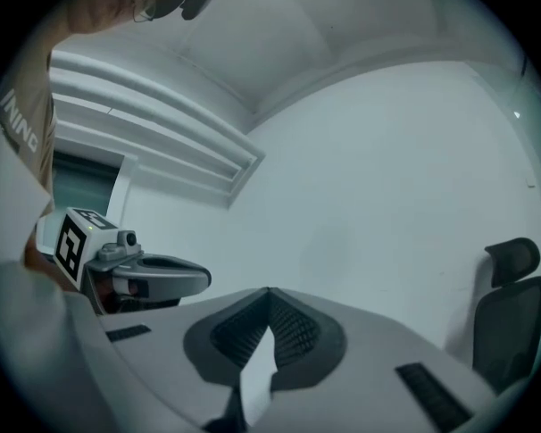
Query: Which sits further from the lens, the point at column 231, row 228 or the point at column 259, row 237?
Result: The point at column 231, row 228.
Query: Judge whether the point at column 222, row 286 lies more than 60 centimetres away from the camera. Reply YES or NO.
Result: YES.
Query: If I'm looking through this camera, how far away is the point at column 229, row 220 (centimetres)? Round it. Say it as you would aloud.
Result: One hundred thirty-three centimetres.
Query: Please determine how far apart the point at column 222, row 286 and the point at column 229, row 220 are. [centimetres] Round it. Say it as you would aloud.
Result: Sixty-six centimetres.
Query: Camera-to-point at column 296, row 204 range (centimetres)? Round it. Say it as you would aloud.
Result: Eighty-seven centimetres.
Query: Judging from the image, how far is the point at column 296, row 204 from the point at column 259, row 237 (centimetres)? Round it. Say it as you would aloud.
Result: Thirty-eight centimetres.
Query: How far is the point at column 314, row 224 from where the picture was taken (centimetres)? Round it. Say it as you would aloud.
Result: Seventy-seven centimetres.
Query: How far does the point at column 231, row 228 sit from the point at column 314, row 224 (centimetres)? Round it. Say it as you would aloud.
Result: Eighty-three centimetres.
